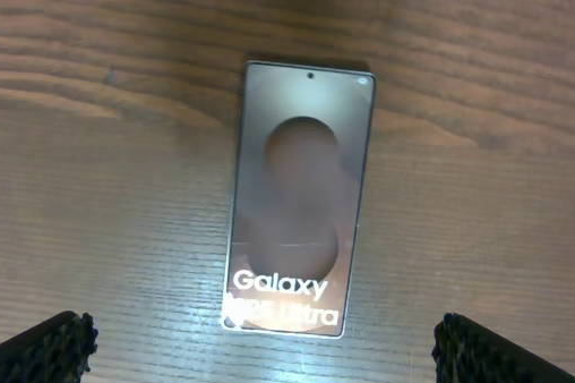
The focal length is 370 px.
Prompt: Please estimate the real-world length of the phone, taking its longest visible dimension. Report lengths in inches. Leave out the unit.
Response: 6.4

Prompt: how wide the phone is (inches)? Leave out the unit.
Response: 3.0

